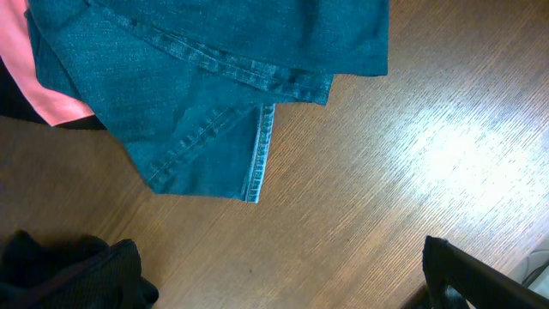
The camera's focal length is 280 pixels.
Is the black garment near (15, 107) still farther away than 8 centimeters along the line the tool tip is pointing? Yes.
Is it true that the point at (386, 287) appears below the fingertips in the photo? Yes.
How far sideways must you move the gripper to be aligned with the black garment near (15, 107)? 22.1 centimeters to the left.
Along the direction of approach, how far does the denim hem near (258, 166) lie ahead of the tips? 18.3 centimeters.
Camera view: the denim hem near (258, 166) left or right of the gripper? Left.
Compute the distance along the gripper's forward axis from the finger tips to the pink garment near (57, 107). 15.7 centimeters.
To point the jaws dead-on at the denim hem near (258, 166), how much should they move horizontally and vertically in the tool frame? 1.5 centimeters to the left; 6.0 centimeters down.
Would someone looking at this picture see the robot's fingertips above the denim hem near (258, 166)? No.
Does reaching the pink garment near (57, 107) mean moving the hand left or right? Left.
